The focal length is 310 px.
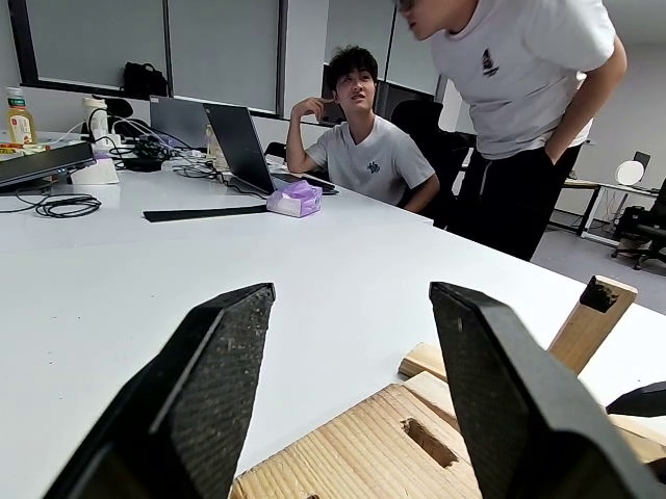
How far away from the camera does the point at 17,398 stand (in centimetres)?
22.3

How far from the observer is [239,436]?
75 millimetres

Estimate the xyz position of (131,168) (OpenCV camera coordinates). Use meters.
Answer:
(-0.631, -0.301, 0.946)

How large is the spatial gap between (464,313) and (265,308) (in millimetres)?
56

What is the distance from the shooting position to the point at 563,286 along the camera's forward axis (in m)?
0.541

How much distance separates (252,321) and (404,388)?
0.644ft

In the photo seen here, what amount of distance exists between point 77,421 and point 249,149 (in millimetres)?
773

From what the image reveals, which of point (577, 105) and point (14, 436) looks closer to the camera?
point (14, 436)

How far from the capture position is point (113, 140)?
1029mm

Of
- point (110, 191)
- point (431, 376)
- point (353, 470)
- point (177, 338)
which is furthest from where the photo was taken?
point (110, 191)

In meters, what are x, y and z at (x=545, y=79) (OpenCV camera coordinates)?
(0.549, -0.514, 0.851)

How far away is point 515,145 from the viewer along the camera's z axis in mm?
958

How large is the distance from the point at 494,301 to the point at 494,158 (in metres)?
1.100

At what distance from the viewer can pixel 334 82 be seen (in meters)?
1.122

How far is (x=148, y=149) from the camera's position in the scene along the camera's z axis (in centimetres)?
104.6

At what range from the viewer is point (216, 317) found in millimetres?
69

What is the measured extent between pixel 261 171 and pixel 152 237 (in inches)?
16.33

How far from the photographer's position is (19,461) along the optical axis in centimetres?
18.8

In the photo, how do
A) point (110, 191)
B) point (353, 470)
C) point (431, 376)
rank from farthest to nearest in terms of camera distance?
1. point (110, 191)
2. point (431, 376)
3. point (353, 470)

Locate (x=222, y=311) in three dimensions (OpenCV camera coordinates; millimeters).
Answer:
(-27, 9, 71)

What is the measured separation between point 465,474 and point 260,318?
0.179 meters

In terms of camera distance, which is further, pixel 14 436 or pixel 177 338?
pixel 14 436

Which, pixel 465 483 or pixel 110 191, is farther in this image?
pixel 110 191
